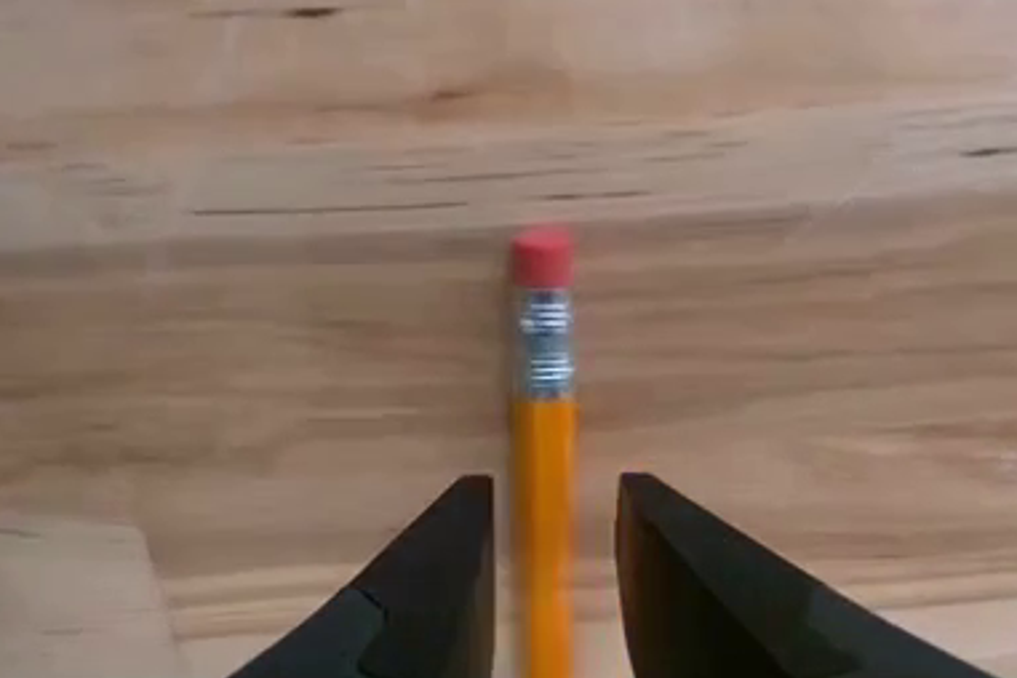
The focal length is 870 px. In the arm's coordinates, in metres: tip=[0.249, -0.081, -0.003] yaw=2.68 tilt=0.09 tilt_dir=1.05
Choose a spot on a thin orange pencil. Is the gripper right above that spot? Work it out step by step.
Thin orange pencil: at (543, 457)
Spot straight below the gripper: (564, 481)
Error right in the picture ≈ -0.003 m
Error up in the picture ≈ 0.003 m
Picture right, in the arm's axes = (cos(yaw), sin(yaw)) = (cos(2.68), sin(2.68)) = (-0.895, 0.445)
Picture up, in the arm's axes = (-sin(yaw), cos(yaw)) = (-0.445, -0.895)
Move = error right · picture right + error up · picture up = -0.003 · (-0.895, 0.445) + 0.003 · (-0.445, -0.895) = (0.001, -0.004) m
Target = tip + move = (0.249, -0.081) + (0.001, -0.004) = (0.250, -0.085) m
Distance to move = √(0.001² + (-0.004)²) = 0.004 m
Lined up (within 0.02 m)? 0.004 < 0.02, so yes
